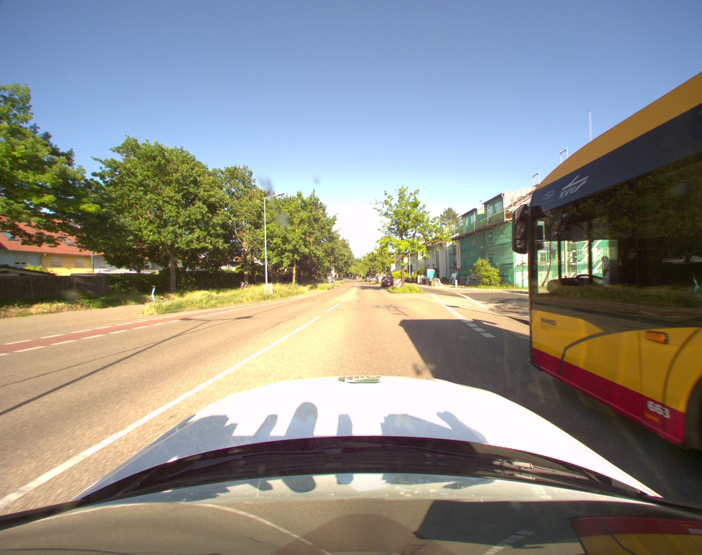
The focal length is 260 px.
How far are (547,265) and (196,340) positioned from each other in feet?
26.0

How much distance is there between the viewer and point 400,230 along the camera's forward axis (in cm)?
2522

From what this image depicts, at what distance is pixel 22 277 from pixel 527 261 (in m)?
24.4

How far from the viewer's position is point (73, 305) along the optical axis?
14864 millimetres

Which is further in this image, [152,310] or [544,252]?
[152,310]

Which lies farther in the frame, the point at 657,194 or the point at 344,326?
the point at 344,326

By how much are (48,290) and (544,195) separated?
25155 mm

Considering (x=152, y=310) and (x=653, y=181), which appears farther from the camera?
(x=152, y=310)

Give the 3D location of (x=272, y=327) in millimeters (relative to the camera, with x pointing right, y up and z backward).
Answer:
(-2669, -1635, -8445)

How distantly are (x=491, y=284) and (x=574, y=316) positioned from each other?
27056mm

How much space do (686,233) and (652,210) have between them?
0.33 meters

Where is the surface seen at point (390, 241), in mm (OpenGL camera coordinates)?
(3148, 3119, -24242)

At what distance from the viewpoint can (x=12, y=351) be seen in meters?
6.83

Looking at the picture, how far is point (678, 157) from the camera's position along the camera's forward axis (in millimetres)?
1912

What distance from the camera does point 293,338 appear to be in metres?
6.67

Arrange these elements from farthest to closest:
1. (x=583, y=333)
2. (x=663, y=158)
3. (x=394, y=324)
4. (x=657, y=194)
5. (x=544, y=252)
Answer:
(x=394, y=324) > (x=544, y=252) > (x=583, y=333) > (x=657, y=194) > (x=663, y=158)

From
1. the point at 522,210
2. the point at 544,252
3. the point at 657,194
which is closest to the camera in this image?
the point at 657,194

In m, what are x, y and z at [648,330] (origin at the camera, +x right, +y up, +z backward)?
(2.37, -0.44, -2.12)

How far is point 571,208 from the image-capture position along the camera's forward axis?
116 inches

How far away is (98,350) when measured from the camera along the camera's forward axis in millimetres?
6243

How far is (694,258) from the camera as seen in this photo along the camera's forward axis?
2274 mm

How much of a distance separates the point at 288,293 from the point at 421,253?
12862mm

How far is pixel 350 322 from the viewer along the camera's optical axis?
878 centimetres
